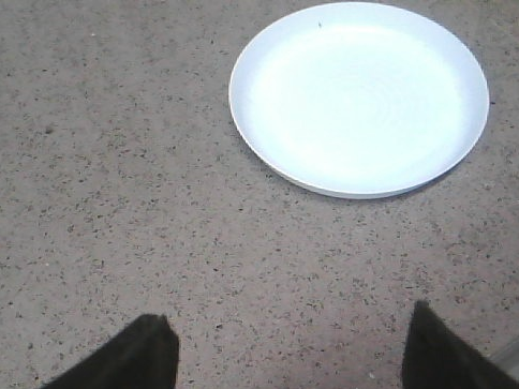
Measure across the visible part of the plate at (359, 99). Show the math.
Physical size: about 18.1 cm
Edges: (230, 100), (488, 100)
Apparent size = 488 - 230 = 258 px
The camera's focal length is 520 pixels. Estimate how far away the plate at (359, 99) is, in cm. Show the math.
Depth = focal length * physical size / apparent size = 520 * 18.1 / 258 = 36.5 cm
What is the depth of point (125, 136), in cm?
38.2
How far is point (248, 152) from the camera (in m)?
0.372
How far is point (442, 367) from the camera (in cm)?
10.0
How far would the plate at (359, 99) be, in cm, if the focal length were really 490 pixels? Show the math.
Depth = focal length * physical size / apparent size = 490 * 18.1 / 258 = 34.4 cm
